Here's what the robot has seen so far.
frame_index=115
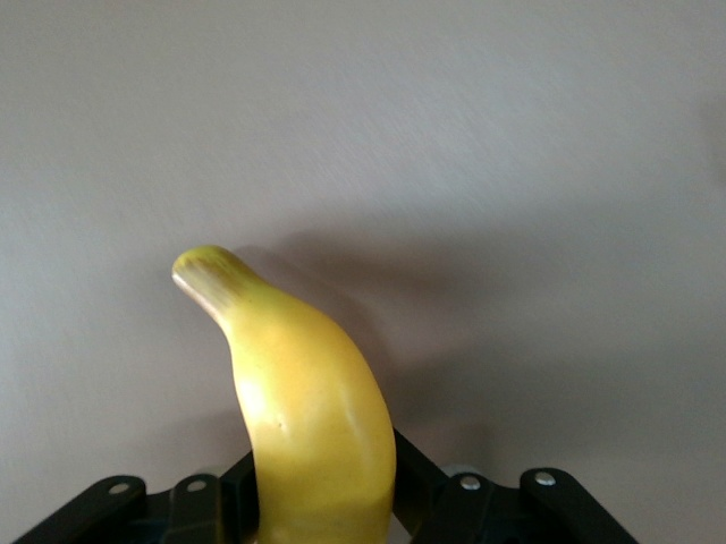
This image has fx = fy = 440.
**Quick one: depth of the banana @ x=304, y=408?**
As far as I can tell, the banana @ x=304, y=408 is 0.102 meters from the camera.

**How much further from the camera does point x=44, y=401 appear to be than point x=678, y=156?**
Measured from the camera, point x=44, y=401 sits behind point x=678, y=156 by 0.031 meters.

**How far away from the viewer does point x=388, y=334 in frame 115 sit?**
Point x=388, y=334 in frame 115 appears at a camera distance of 0.152 meters.

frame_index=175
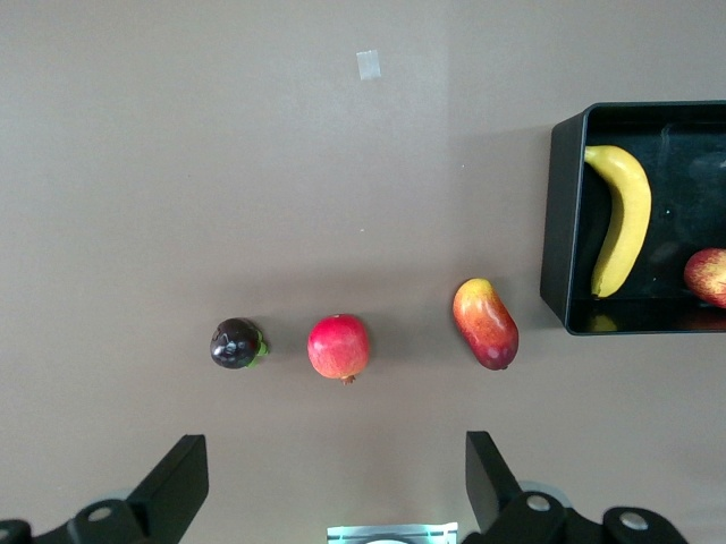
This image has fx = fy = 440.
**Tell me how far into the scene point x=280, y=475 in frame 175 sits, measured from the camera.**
The camera depth at point x=280, y=475 in frame 175 is 0.637 meters.

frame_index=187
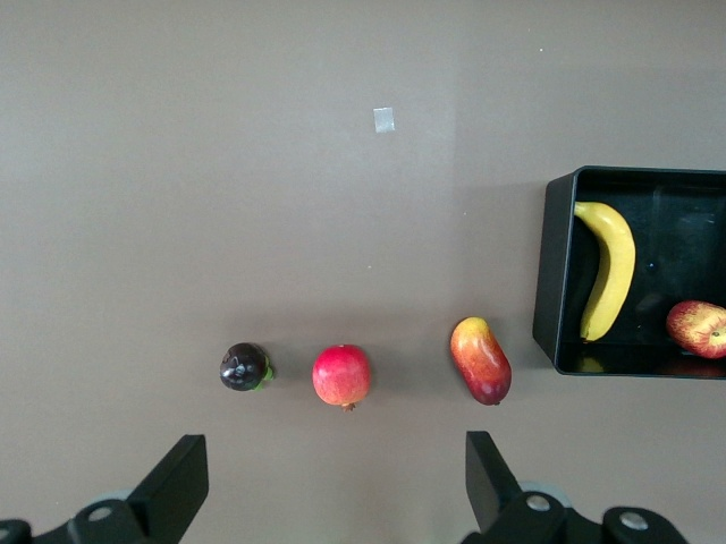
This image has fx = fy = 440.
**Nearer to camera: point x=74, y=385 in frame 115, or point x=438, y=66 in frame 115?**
Of point x=438, y=66 in frame 115 and point x=74, y=385 in frame 115, the one nearer the lens is point x=438, y=66 in frame 115.

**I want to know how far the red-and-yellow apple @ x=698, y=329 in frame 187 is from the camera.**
The depth of the red-and-yellow apple @ x=698, y=329 in frame 187 is 0.550 meters.

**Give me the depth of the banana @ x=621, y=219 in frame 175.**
The banana @ x=621, y=219 in frame 175 appears at a camera distance of 0.514 meters.

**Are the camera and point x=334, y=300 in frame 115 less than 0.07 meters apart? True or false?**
False

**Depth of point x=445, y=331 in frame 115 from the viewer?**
Point x=445, y=331 in frame 115 appears at a camera distance of 0.150 meters.

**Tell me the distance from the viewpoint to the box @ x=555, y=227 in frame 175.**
In camera coordinates, the box @ x=555, y=227 in frame 175 has a depth of 0.509 meters.

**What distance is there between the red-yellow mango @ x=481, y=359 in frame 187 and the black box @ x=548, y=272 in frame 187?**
Taking depth into account, the red-yellow mango @ x=481, y=359 in frame 187 and the black box @ x=548, y=272 in frame 187 are 0.138 meters apart.

